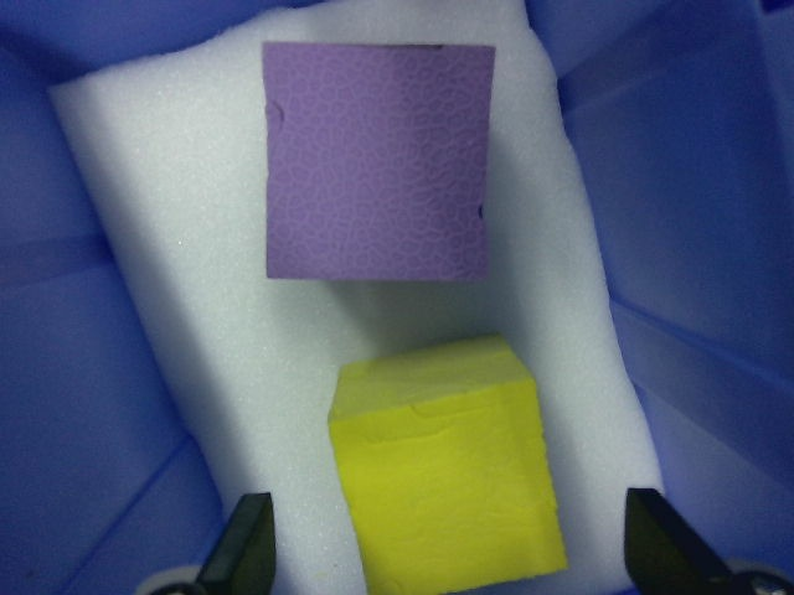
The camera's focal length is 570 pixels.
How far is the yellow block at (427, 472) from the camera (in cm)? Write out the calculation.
Real size: about 5.9 cm
Opposite edges: (343, 489), (545, 450)
Size in pixels = sqrt((545 - 343)^2 + (489 - 450)^2) = 206 px
Distance = focal length * real size / size in pixels = 570 * 5.9 / 206 = 16.3 cm
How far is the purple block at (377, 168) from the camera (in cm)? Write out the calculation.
Real size: about 5.9 cm
Opposite edges: (376, 278), (379, 44)
Size in pixels = sqrt((379 - 376)^2 + (278 - 44)^2) = 234 px
Distance = focal length * real size / size in pixels = 570 * 5.9 / 234 = 14.4 cm
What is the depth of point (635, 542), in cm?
13.4
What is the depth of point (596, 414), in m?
0.223
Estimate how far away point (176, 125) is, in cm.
20.3
